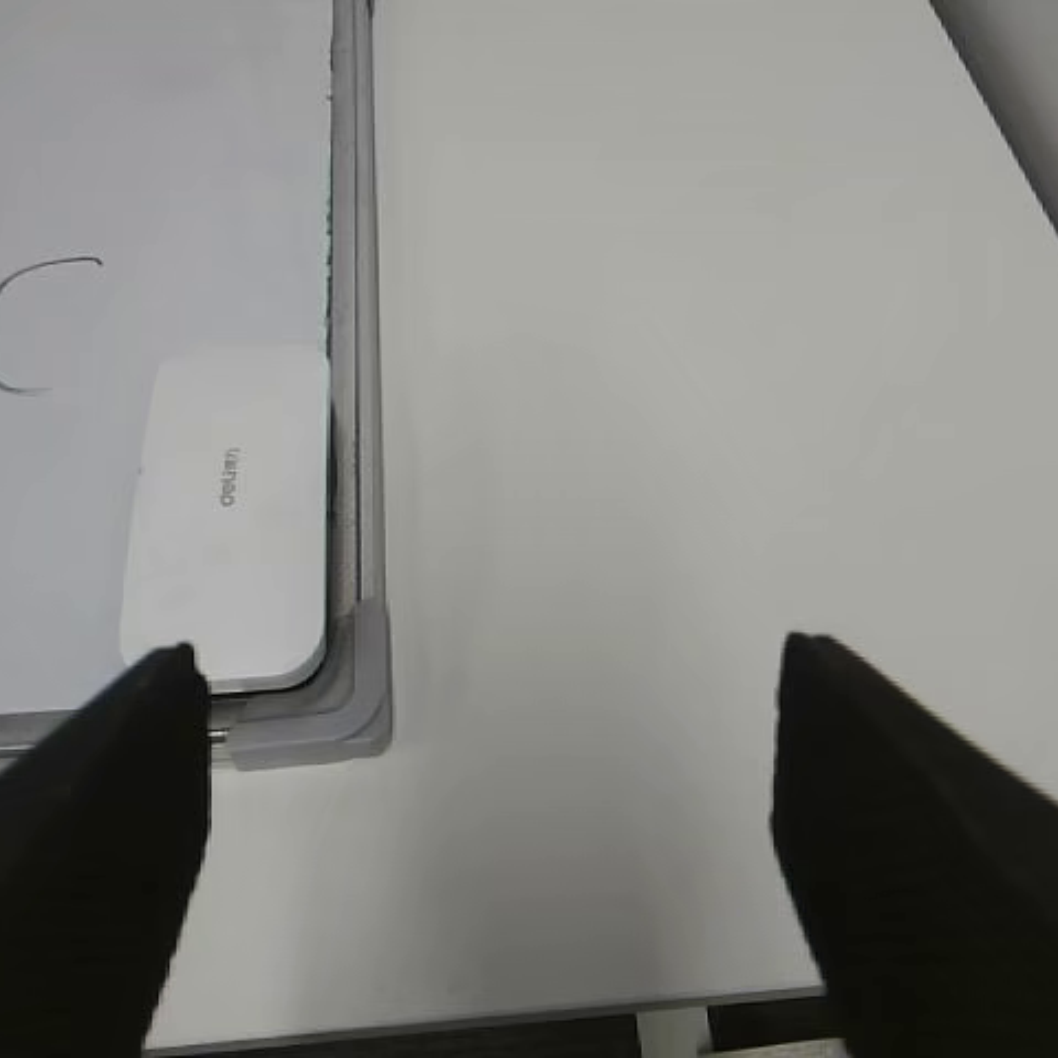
How wide is the eraser located at column 230, row 514 from the gripper's point of view?
~5.9 centimeters.

Range to the grey corner cap located at column 340, row 695?
~32.9 centimeters.

The white table located at column 671, row 395 — depth?
~41.1 centimeters.

